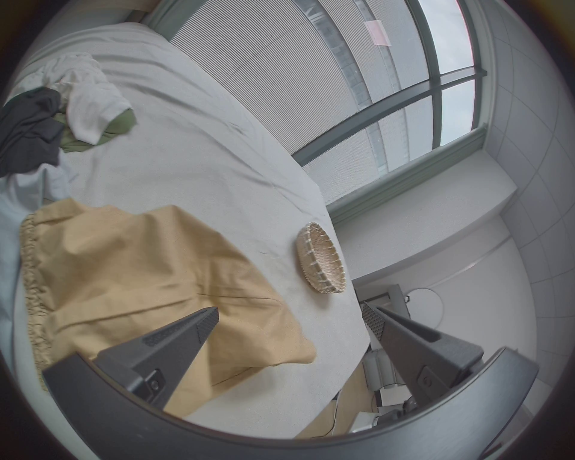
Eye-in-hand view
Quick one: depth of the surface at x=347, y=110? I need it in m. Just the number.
1.050
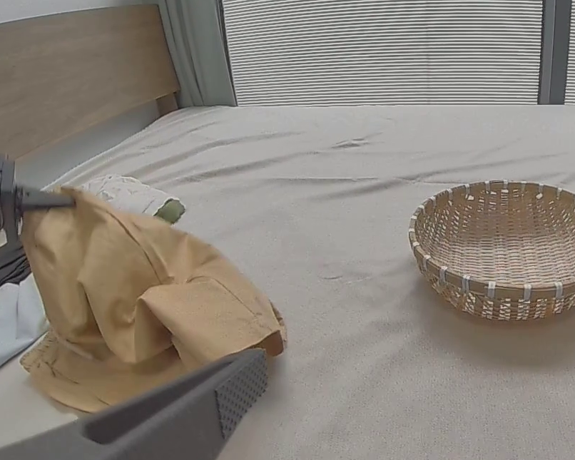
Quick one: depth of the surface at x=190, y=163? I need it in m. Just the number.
1.050
